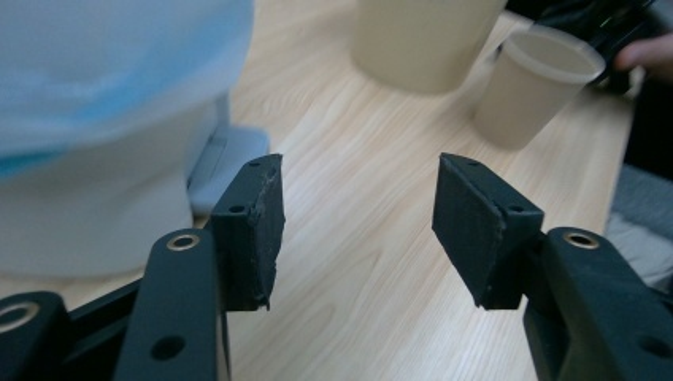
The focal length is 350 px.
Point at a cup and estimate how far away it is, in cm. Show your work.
Position in the image: (535, 88)
Edges: (501, 53), (556, 111)
Span in the image = √((556 - 501)² + (111 - 53)²) = 80 px
Physical span ≈ 6.5 cm
Distance = focal length × physical span / span in the image = 350 × 6.5 / 80 = 28.4 cm
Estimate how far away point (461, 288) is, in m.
0.220
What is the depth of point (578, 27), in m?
0.361
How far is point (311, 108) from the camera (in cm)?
31.1
